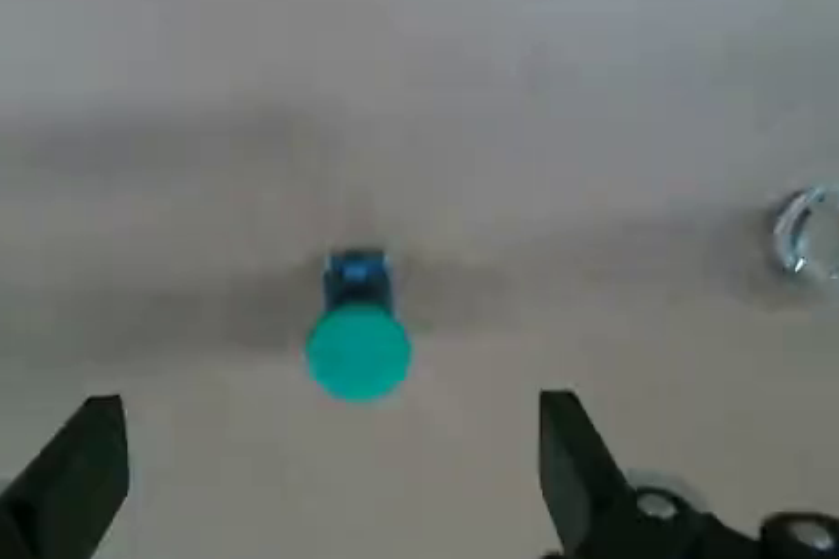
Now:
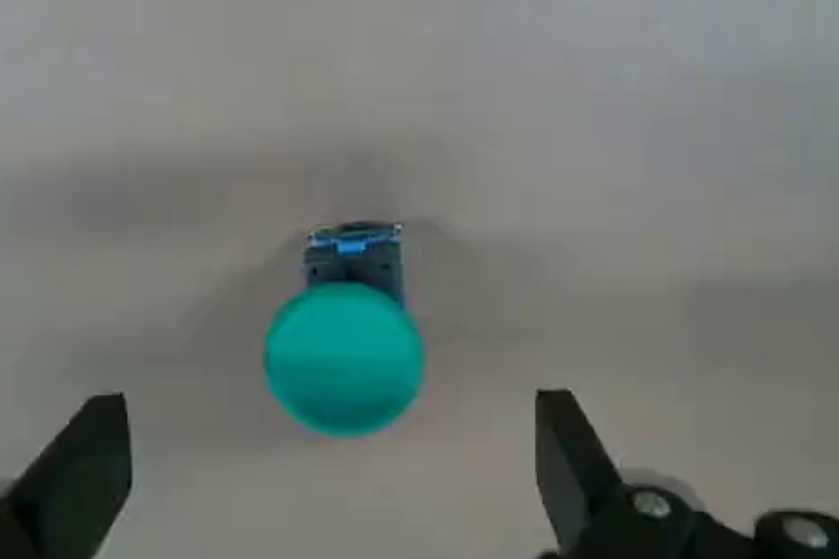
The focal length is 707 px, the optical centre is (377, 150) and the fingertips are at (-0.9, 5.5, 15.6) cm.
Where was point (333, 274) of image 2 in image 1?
[345, 292]
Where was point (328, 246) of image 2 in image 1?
[338, 270]
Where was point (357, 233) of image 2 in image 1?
[361, 262]
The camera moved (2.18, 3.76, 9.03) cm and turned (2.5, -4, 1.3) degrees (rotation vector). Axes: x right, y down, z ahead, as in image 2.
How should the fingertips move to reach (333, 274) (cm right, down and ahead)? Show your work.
Match in image 1: (345, 292)
Lens distortion: small
Corrected for the turn = (345, 292) rotated by (-2.5, 4, -1.3) degrees = (398, 324)
Disparity in x = 398 - 333 = 65 px
Pixels from centre = 398 - 377 = 21 px
Depth = (focal length * move right - pixels from centre * move ahead) / disparity = (707 * 2.18 - 21 * 9.03) / 65 = (1541.26 - 189.63) / 65 = 1351.63 / 65 = 20.8 cm
Right of the camera = (x - centre x) * depth / focal length = (333 - 377) * 20.8 / 707 = -1.3 cm
Down from the camera = (y - centre y) * depth / focal length = (274 - 150) * 20.8 / 707 = 3.6 cm
Offset = (right, down, depth) - fingertips = (-1.3, 3.6, 20.8) - (-0.9, 5.5, 15.6) = (-0.4, -1.9, 5.2) cm
Would the fingertips close on that exact spot? no
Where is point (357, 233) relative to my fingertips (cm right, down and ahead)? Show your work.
Match in image 1: (361, 262)
Lens distortion: small
Corrected for the turn = (361, 262) rotated by (-2.5, 4, -1.3) degrees = (413, 294)
Disparity in y = 294 - 233 = 61 px
Pixels from centre = 294 - 150 = 144 px
Depth = (focal length * move down - pixels from centre * move ahead) / disparity = (707 * 3.76 - 144 * 9.03) / 61 = (2658.32 - 1300.32) / 61 = 1358 / 61 = 22.3 cm
Right of the camera = (x - centre x) * depth / focal length = (357 - 377) * 22.3 / 707 = -0.6 cm
Down from the camera = (y - centre y) * depth / focal length = (233 - 150) * 22.3 / 707 = 2.6 cm
Offset = (right, down, depth) - fingertips = (-0.6, 2.6, 22.3) - (-0.9, 5.5, 15.6) = (0.3, -2.9, 6.7) cm
Would the fingertips close on that exact spot? no
